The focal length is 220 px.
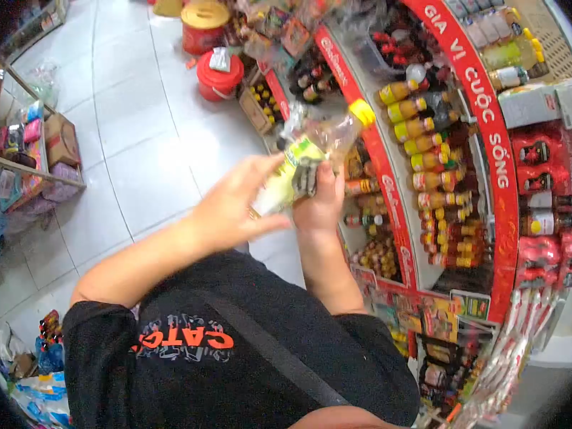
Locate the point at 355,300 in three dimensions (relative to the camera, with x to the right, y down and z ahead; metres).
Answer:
(0.124, 0.155, 0.360)

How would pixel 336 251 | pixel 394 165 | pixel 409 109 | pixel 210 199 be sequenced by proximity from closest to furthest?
pixel 210 199
pixel 336 251
pixel 409 109
pixel 394 165

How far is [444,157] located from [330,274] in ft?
1.760

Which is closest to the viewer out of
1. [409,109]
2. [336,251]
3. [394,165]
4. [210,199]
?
[210,199]

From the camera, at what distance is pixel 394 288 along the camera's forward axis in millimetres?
781

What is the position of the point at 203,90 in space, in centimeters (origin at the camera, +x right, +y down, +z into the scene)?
(-49.9, -74.6, 110.8)

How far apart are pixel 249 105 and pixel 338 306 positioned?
1173 mm

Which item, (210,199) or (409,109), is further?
(409,109)

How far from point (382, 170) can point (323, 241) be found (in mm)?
473

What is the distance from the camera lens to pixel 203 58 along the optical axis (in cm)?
100.3

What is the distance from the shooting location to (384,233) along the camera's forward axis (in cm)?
105.0

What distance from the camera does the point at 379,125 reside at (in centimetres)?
58.9

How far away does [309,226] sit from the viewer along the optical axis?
0.293 metres

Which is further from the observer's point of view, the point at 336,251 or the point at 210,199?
the point at 336,251

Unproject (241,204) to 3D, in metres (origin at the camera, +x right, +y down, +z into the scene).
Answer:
(-0.050, -0.011, 0.246)

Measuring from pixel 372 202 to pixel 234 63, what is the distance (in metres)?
1.115

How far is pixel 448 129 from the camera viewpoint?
520 millimetres

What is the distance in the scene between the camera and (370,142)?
0.635 metres

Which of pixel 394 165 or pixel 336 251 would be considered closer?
pixel 336 251

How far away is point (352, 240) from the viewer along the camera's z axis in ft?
3.331

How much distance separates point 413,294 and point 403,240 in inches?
9.31

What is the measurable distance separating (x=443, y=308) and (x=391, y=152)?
0.585 meters

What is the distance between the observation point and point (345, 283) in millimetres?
331
